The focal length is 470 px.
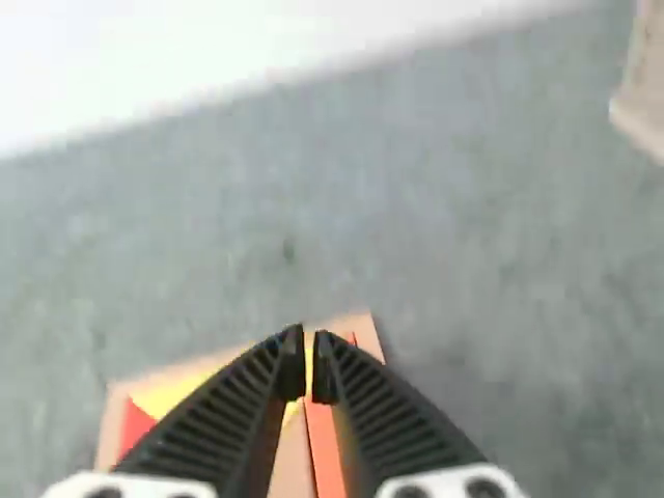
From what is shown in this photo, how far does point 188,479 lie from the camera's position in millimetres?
74

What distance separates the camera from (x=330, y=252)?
9.21 inches

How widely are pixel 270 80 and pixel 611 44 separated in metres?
0.25

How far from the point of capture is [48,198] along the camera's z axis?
1.051 ft

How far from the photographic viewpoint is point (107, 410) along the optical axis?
203 mm

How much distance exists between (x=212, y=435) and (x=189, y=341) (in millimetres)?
142

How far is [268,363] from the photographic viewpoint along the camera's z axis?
0.11 m

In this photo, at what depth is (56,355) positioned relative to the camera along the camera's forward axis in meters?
0.23

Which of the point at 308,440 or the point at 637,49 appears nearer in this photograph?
the point at 308,440

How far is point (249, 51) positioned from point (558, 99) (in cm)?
23.0

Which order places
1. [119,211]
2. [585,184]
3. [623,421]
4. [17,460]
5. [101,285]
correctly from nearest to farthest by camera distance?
1. [623,421]
2. [17,460]
3. [585,184]
4. [101,285]
5. [119,211]

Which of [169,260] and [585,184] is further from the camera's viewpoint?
[169,260]

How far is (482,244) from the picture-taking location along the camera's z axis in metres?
0.22

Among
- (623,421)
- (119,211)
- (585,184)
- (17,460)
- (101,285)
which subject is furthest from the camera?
(119,211)

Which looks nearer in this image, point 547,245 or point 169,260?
point 547,245

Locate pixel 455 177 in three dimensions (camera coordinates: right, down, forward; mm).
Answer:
(61, -39, 252)

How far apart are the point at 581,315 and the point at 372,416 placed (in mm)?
131

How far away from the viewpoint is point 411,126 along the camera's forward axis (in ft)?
0.98

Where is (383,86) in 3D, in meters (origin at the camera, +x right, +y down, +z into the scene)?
(0.029, -0.116, 0.333)

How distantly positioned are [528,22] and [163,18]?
0.27m

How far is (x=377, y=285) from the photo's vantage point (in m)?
0.21

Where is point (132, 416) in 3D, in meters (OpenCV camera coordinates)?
(-0.085, 0.067, 0.189)

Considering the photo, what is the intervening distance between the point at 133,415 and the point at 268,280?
81 millimetres
